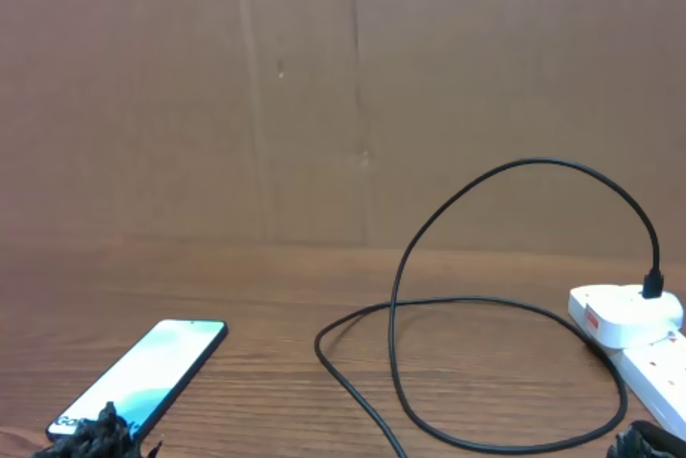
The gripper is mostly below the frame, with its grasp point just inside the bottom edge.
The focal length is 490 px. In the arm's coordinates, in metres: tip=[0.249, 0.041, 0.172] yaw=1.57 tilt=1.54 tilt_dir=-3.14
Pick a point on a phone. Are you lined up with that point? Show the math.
Phone: pixel (143, 381)
Where the gripper would land if it went straight down: below the picture
Offset right in the picture: about -0.211 m
Offset up in the picture: about 0.244 m
Picture right, in the arm's axes = (cos(yaw), sin(yaw)) = (cos(1.57), sin(1.57)) = (0.001, 1.000)
Picture up, in the arm's axes = (-sin(yaw), cos(yaw)) = (-1.000, 0.001)
Move = offset right * picture right + offset up * picture up = -0.211 * (0.001, 1.000) + 0.244 * (-1.000, 0.001) = (-0.244, -0.211) m
Goal = tip + move = (0.249, 0.041) + (-0.244, -0.211) = (0.005, -0.170) m
Length of the move = sqrt((-0.244)^2 + (-0.211)^2) = 0.323 m
Lined up (within 0.02 m)? 0.323 >= 0.02, so no
